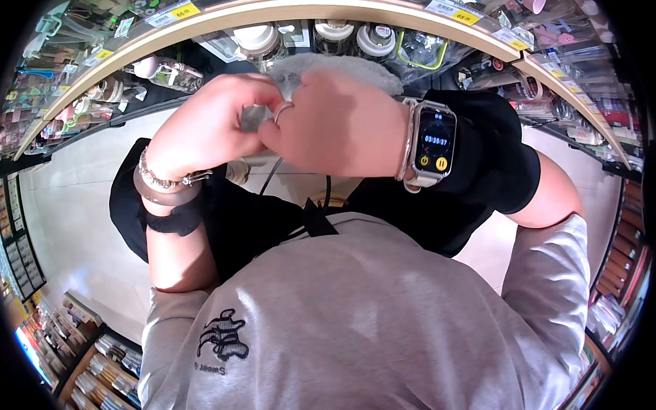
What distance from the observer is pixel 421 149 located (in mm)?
120

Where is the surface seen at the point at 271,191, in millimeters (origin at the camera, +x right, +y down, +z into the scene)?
(-180, -43, 684)

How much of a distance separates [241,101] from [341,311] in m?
0.174

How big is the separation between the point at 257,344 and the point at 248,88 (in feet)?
0.625

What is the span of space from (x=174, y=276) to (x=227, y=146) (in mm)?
151

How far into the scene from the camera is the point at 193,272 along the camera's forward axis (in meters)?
0.206

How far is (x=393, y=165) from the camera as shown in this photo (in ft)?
0.450

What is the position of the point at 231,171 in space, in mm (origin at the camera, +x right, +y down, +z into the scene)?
(-283, -97, 602)

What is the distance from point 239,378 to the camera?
0.368 ft

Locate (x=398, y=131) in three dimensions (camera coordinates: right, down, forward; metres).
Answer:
(0.044, -0.045, 0.127)

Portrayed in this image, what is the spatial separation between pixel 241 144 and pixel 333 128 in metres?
0.076

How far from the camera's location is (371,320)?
150mm

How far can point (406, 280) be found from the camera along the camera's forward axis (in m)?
0.151

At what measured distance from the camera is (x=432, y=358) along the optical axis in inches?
4.24

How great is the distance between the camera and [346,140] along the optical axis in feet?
0.427

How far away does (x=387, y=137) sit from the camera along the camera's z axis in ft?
0.421
